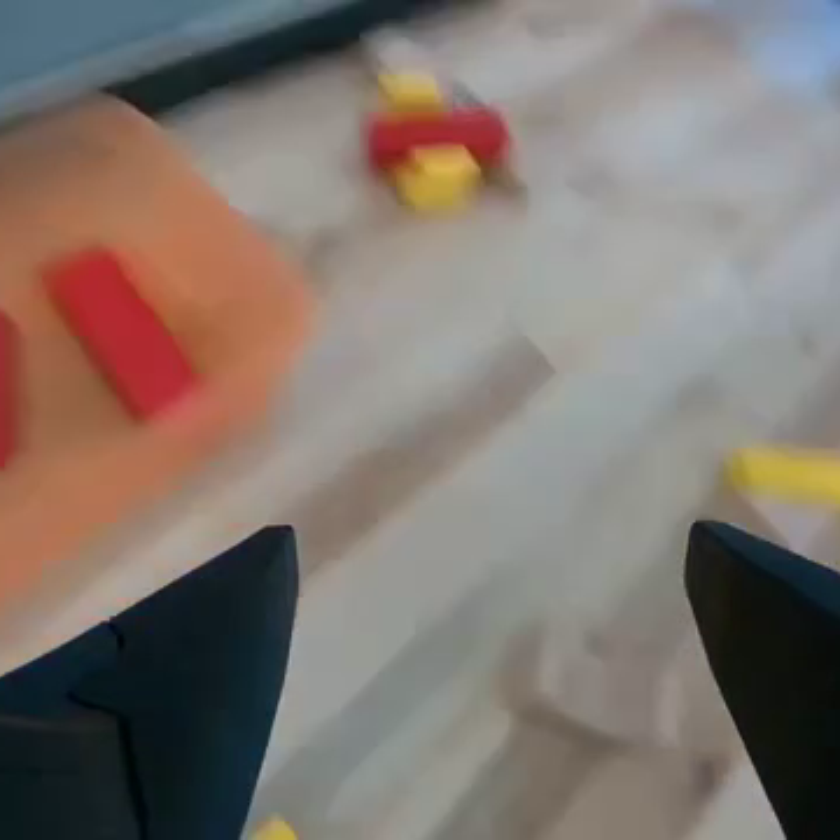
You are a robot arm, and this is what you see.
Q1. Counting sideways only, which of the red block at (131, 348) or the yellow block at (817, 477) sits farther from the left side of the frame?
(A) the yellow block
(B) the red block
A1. A

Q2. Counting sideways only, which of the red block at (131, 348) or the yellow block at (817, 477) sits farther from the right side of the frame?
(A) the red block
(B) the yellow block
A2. A

